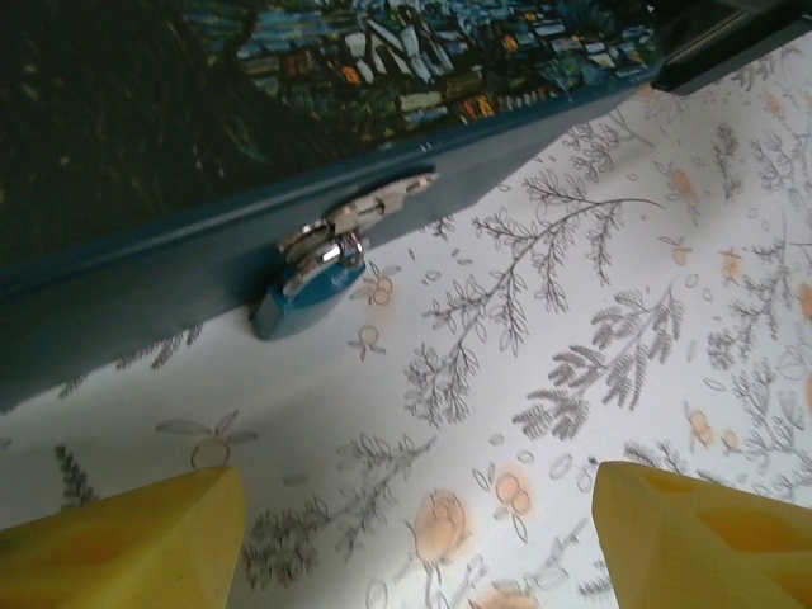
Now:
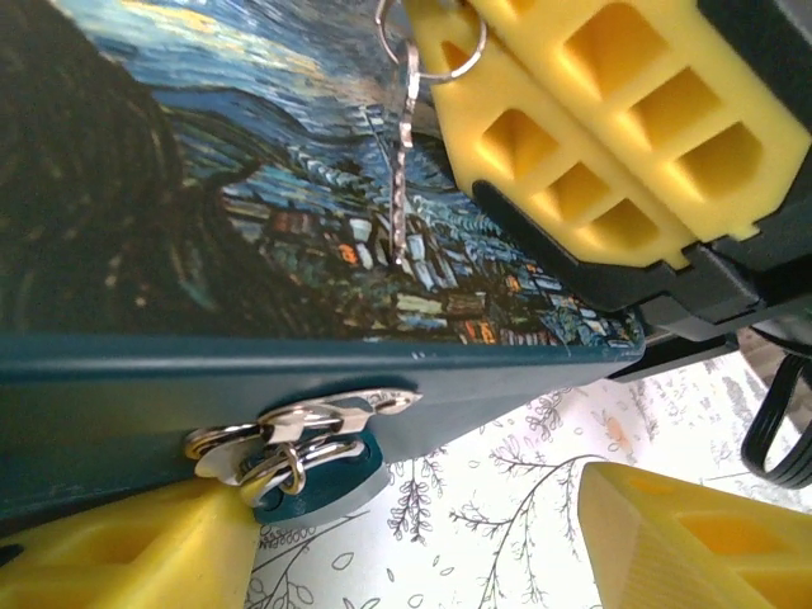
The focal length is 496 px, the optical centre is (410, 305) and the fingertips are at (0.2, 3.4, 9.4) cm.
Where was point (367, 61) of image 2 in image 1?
out of view
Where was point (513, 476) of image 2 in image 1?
[545, 204]
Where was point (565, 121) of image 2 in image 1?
out of view
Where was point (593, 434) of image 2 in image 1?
[650, 182]
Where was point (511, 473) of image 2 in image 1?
[544, 201]
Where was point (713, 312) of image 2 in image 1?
out of view
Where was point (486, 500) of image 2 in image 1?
[513, 218]
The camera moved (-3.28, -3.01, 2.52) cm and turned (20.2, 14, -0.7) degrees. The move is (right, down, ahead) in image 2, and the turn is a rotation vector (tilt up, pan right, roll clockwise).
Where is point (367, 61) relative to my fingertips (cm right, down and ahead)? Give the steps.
In image 1: out of view, so can't triangulate
Depth by eye ≈ 8.9 cm
Right of the camera = (x - centre x) × depth / focal length = (367 - 410) × 8.9 / 496 = -0.8 cm
Down from the camera = (y - centre y) × depth / focal length = (61 - 305) × 8.9 / 496 = -4.4 cm
From the fingertips = (right, down, depth) - fingertips = (-0.8, -4.4, 8.9) - (0.2, 3.4, 9.4) = (-1.0, -7.8, -0.5) cm
Between the fingers? no
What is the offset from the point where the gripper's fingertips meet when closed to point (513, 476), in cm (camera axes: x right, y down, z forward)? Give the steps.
In image 1: (545, 204)
Lens distortion: small
With the camera's turn undone = (545, 204) rotated by (-20.2, -14, 0.7) degrees = (419, 383)
Parallax in x = 419 - 513 = -94 px
Pixels from centre = 419 - 410 = 9 px
Depth = (focal length × move right - pixels from centre × move ahead) / parallax = (496 × (-3.28) - 9 × 2.52) / (-94) = (-1626.88 - 22.68) / (-94) = -1649.56 / (-94) = 17.5 cm
Right of the camera = (x - centre x) × depth / focal length = (513 - 410) × 17.5 / 496 = 3.6 cm
Down from the camera = (y - centre y) × depth / focal length = (476 - 305) × 17.5 / 496 = 6.0 cm
From the fingertips = (right, down, depth) - fingertips = (3.6, 6.0, 17.5) - (0.2, 3.4, 9.4) = (3.4, 2.6, 8.1) cm
Between the fingers? no
